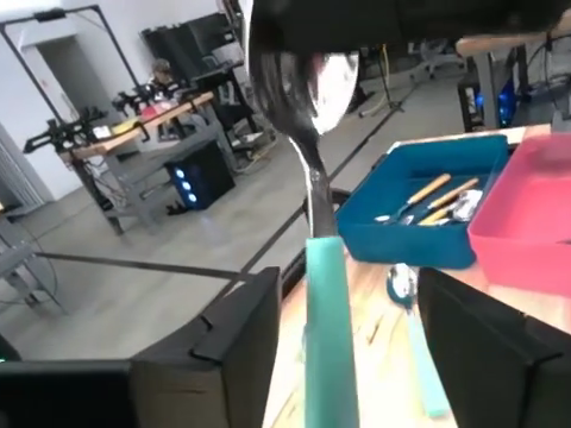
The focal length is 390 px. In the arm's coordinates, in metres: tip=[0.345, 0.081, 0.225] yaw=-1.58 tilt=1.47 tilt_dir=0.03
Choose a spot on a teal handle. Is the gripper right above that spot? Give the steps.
Teal handle: at (435, 404)
Going straight down, the gripper lands: below the image
Gap right in the image ≈ 0.021 m
Gap up in the image ≈ 0.123 m
Image right, in the arm's axes = (cos(yaw), sin(yaw)) = (cos(-1.58), sin(-1.58)) = (-0.009, -1.000)
Image up, in the arm's axes = (-sin(yaw), cos(yaw)) = (1.000, -0.009)
Move = gap right × image right + gap up × image up = 0.021 × (-0.009, -1.000) + 0.123 × (1.000, -0.009) = (0.123, -0.022) m
Target = tip + move = (0.345, 0.081) + (0.123, -0.022) = (0.468, 0.059) m
Length of the move = √(0.123² + (-0.022)²) = 0.125 m
Lined up (within 0.02 m)? 0.125 ≥ 0.02, so no
